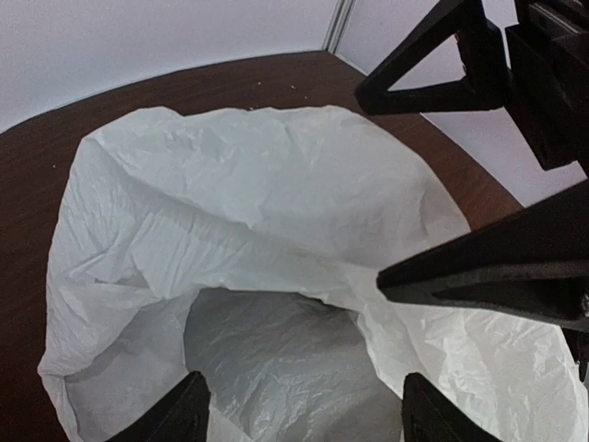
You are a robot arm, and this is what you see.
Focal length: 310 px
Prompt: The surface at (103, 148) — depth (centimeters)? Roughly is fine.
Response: About 12 centimeters

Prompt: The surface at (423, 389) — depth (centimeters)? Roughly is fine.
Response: About 8 centimeters

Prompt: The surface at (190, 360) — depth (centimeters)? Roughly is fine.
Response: About 21 centimeters

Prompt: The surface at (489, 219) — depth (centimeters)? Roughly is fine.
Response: About 42 centimeters

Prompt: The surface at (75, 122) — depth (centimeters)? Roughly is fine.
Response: About 33 centimeters

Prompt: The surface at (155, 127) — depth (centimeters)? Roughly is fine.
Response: About 13 centimeters

